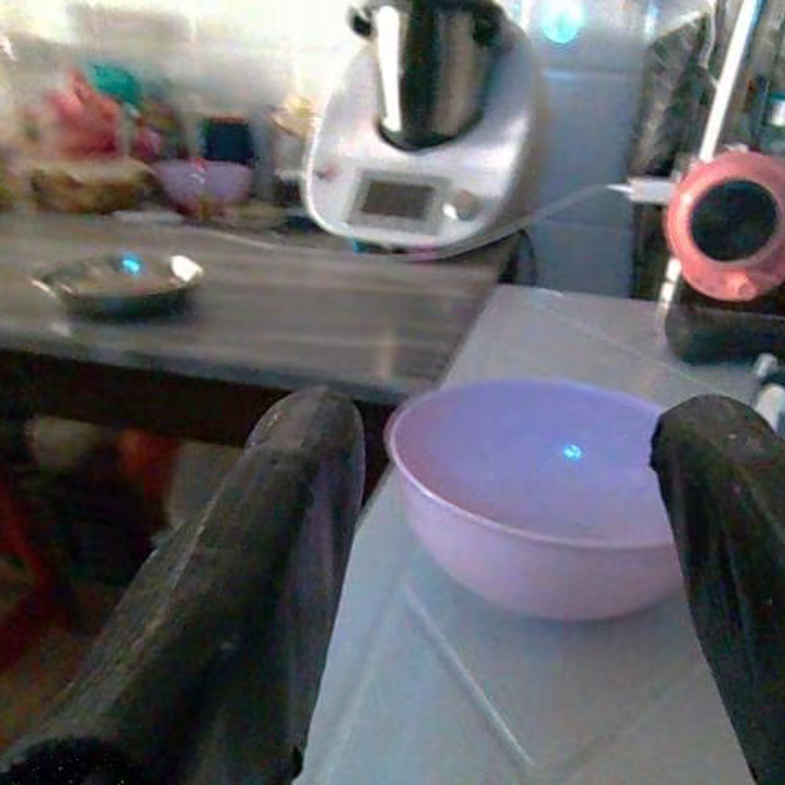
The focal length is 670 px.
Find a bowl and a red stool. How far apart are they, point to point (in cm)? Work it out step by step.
Bowl: at (193, 183), depth ≈ 93.1 cm
Red stool: at (12, 522), depth ≈ 94.8 cm
Offset in the image plane ≈ 55.0 cm
Depth offset = 94.8 - 93.1 = 1.7 cm
Total distance = √(offset in the image plane² + depth offset²) = √(55.0² + 1.7²) = 55.0 cm
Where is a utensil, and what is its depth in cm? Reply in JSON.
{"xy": [95, 287], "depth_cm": 59.1}
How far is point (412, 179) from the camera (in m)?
0.817
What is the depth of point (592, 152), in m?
0.901
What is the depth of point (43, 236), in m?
0.850
